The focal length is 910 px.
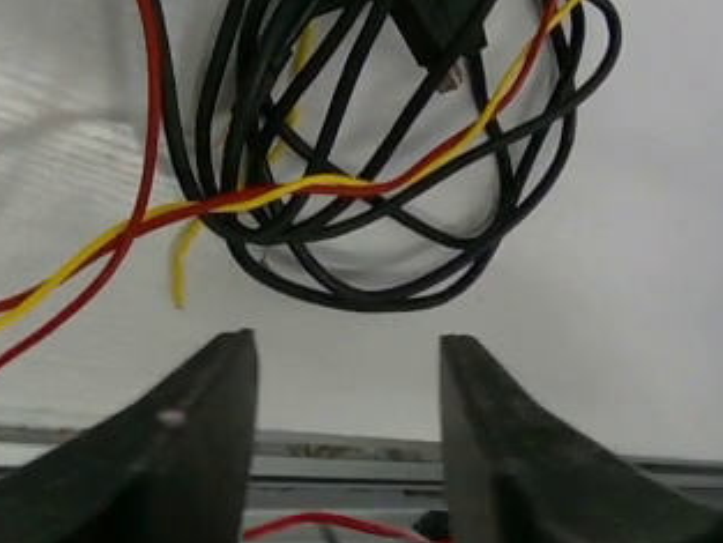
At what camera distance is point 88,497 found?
81mm

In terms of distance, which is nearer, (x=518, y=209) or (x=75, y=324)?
(x=75, y=324)

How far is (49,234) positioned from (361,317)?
13.6 centimetres

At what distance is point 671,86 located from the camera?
40.7cm

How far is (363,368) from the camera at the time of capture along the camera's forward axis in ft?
1.28

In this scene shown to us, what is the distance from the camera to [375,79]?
0.32m

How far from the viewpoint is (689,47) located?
0.40 metres

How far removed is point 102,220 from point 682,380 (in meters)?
0.38

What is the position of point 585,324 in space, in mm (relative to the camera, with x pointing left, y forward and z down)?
(-115, 463, 27)

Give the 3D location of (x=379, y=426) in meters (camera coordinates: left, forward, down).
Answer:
(-0.009, 0.415, 0.071)

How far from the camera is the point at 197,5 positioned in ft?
0.90

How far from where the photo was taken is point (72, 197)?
0.28m

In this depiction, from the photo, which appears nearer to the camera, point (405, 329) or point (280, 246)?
point (280, 246)

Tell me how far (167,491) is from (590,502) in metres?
0.04

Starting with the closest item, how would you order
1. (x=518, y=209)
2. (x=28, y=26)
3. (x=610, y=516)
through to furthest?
1. (x=610, y=516)
2. (x=28, y=26)
3. (x=518, y=209)

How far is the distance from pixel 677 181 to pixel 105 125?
289 mm

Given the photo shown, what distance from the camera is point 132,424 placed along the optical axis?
102 mm

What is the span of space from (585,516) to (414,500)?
401mm

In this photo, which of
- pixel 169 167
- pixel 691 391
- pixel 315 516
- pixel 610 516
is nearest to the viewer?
pixel 610 516

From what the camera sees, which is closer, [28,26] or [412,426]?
[28,26]

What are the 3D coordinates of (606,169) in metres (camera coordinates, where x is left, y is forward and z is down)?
(-0.112, 0.411, -0.047)

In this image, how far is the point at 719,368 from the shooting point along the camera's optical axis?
0.56 m
